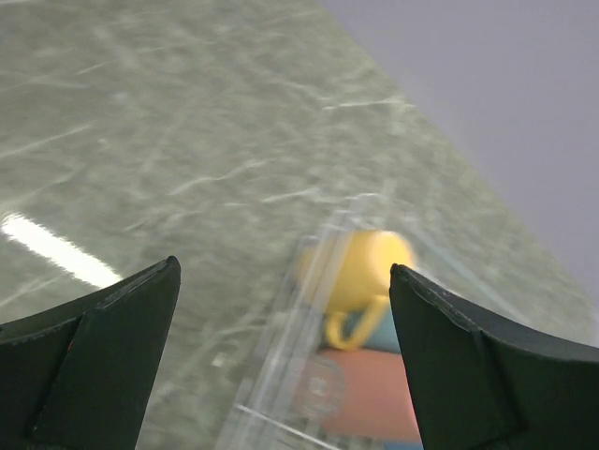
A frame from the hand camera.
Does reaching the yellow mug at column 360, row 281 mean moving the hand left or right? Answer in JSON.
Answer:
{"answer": "right"}
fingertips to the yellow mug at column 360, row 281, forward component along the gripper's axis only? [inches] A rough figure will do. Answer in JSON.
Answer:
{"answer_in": 4}
